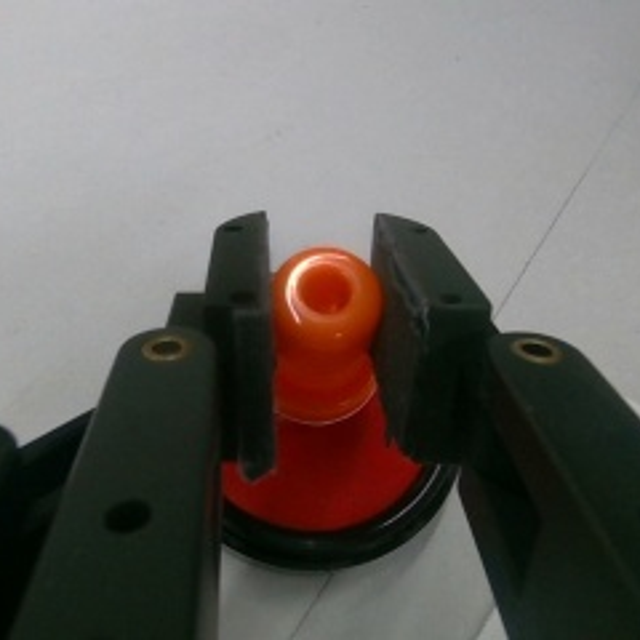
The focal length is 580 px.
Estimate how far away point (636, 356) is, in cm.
15.1
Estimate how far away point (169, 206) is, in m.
0.166
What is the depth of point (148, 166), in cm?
17.3
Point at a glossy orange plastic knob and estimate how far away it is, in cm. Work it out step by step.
Location: (324, 284)
Endpoints: (326, 249), (326, 422)
Size in pixels = 422 - 249 = 173 px
True size ≈ 3.1 cm
Distance = focal length × true size / size in pixels = 580 × 3.1 / 173 = 10.4 cm
